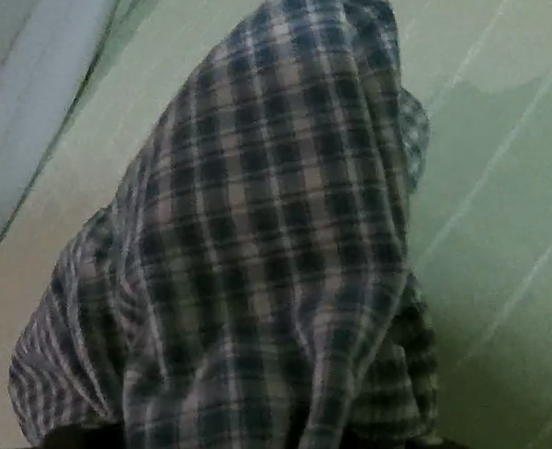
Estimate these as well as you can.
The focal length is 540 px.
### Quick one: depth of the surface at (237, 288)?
9.6 centimetres.

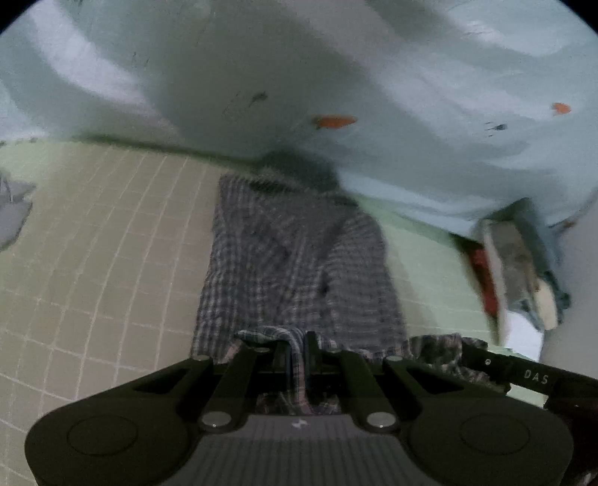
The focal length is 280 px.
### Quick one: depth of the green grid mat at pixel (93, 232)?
27.7 centimetres.

